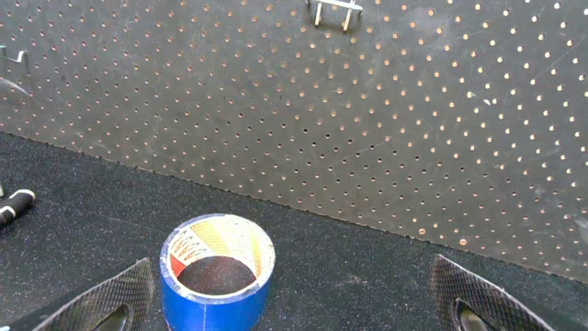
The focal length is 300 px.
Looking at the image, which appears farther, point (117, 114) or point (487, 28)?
point (117, 114)

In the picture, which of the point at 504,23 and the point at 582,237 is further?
the point at 582,237

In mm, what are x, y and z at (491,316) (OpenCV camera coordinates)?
(47, 35, 70)

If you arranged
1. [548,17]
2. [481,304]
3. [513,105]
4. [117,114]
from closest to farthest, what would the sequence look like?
1. [481,304]
2. [548,17]
3. [513,105]
4. [117,114]

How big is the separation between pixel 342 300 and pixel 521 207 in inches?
9.04

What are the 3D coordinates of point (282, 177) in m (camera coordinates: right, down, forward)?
(-0.012, 0.011, 0.367)

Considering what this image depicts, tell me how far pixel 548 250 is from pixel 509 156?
0.13 metres

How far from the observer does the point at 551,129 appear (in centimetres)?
29.5

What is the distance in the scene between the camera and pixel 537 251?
1.149 feet

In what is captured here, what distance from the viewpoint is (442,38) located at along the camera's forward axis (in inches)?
11.00

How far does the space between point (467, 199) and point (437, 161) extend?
0.06 metres

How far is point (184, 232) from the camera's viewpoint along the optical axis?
0.24 meters

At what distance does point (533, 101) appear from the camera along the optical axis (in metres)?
0.29

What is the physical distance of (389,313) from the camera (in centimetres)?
27.4

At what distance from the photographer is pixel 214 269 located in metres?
0.28

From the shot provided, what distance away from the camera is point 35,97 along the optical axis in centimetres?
37.8

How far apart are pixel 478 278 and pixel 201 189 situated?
0.34 metres

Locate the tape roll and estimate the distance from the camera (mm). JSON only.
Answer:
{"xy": [211, 308], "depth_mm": 196}
